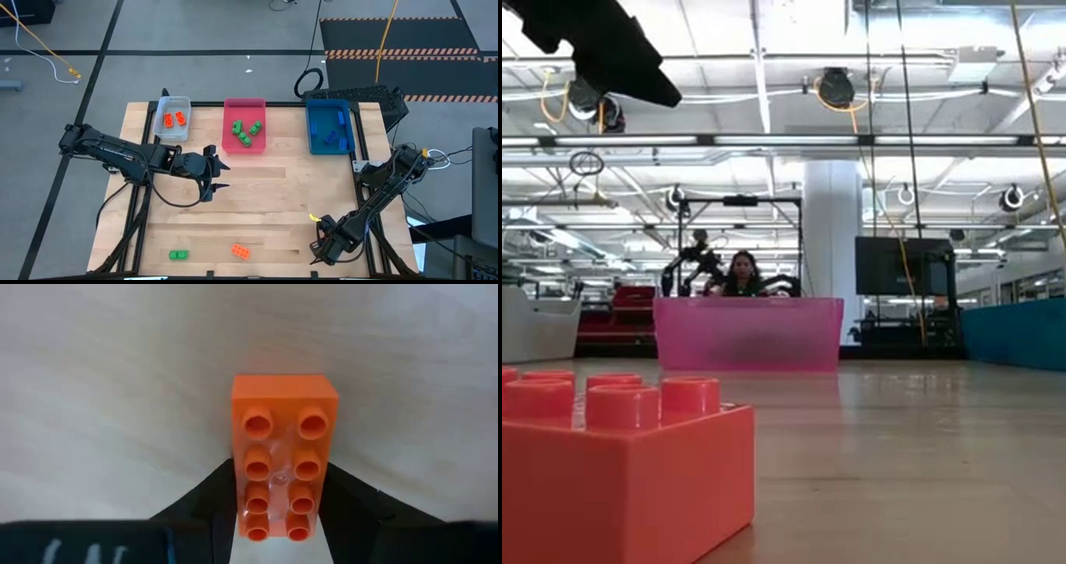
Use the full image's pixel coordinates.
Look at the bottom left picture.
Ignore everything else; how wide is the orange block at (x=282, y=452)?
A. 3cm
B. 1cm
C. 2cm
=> A. 3cm
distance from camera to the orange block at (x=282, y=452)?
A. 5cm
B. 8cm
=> B. 8cm
